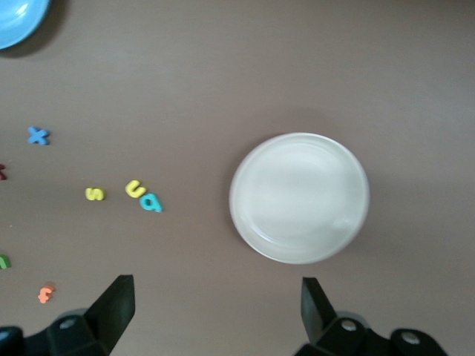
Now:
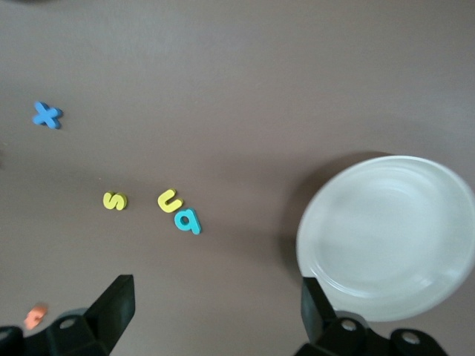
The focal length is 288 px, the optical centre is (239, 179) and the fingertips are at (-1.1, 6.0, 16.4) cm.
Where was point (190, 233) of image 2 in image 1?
[154, 212]
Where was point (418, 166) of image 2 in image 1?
[313, 140]
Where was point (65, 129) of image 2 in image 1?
[53, 144]
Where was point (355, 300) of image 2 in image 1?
[287, 250]
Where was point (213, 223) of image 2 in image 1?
[170, 202]
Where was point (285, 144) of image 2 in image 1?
[215, 134]
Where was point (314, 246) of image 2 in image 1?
[246, 211]
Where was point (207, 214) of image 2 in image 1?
[165, 196]
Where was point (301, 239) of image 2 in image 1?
[234, 206]
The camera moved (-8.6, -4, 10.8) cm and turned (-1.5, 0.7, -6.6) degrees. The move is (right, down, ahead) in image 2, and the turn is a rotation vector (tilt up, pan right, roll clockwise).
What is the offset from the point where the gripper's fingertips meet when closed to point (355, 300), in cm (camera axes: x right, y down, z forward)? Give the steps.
In image 1: (287, 250)
Lens distortion: small
Corrected for the turn = (287, 250) rotated by (1.5, -0.7, 6.6) degrees = (275, 247)
Shift in x = 275 - 355 = -80 px
Pixels from centre = 275 - 239 = 36 px
Depth = (focal length * move right - pixels from centre * move ahead) / shift = (288 * (-8.6) - 36 * 10.8) / (-80) = (-2476.8 - 388.8) / (-80) = -2865.6 / (-80) = 35.8 cm
Right of the camera ~ 14.7 cm
Down from the camera ~ 15.3 cm
From the fingertips = (right, down, depth) - fingertips = (14.7, 15.3, 35.8) - (-1.1, 6.0, 16.4) = (15.8, 9.3, 19.4) cm
If I closed now, would that point be between the fingertips? no
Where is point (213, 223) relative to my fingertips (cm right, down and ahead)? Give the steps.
In image 1: (170, 202)
Lens distortion: small
Corrected for the turn = (170, 202) rotated by (1.5, -0.7, 6.6) degrees = (165, 186)
Shift in x = 165 - 213 = -48 px
Pixels from centre = 165 - 239 = -74 px
Depth = (focal length * move right - pixels from centre * move ahead) / shift = (288 * (-8.6) - (-74) * 10.8) / (-48) = (-2476.8 - (-799.2)) / (-48) = -1677.6 / (-48) = 34.9 cm
Right of the camera = (x - centre x) * depth / focal length = (213 - 239) * 34.9 / 288 = -3.2 cm
Down from the camera = (y - centre y) * depth / focal length = (223 - 179) * 34.9 / 288 = 5.3 cm
From the fingertips = (right, down, depth) - fingertips = (-3.2, 5.3, 34.9) - (-1.1, 6.0, 16.4) = (-2.1, -0.7, 18.5) cm
If I closed now, would that point be between the fingertips? no
